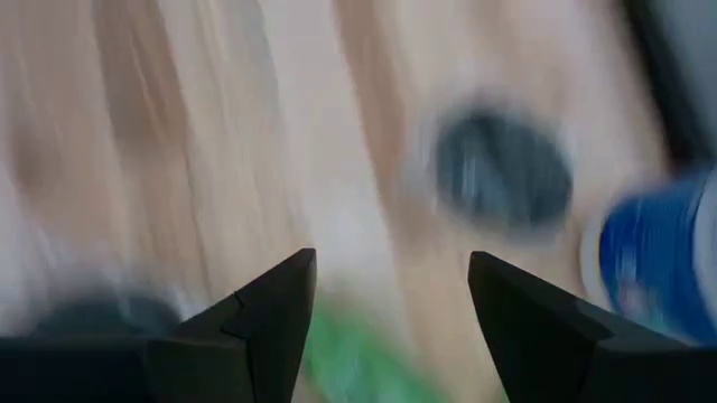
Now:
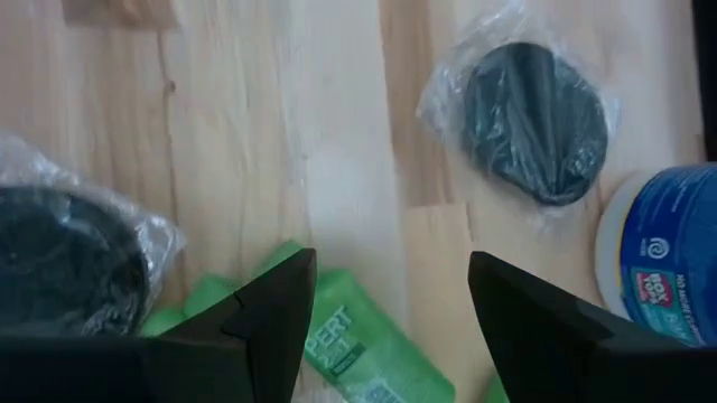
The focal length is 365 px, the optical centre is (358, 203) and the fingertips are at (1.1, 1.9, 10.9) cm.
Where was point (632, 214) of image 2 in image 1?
[602, 242]
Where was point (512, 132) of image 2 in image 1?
[483, 176]
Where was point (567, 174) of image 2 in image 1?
[538, 199]
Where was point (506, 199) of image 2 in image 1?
[490, 234]
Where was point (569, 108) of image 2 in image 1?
[528, 154]
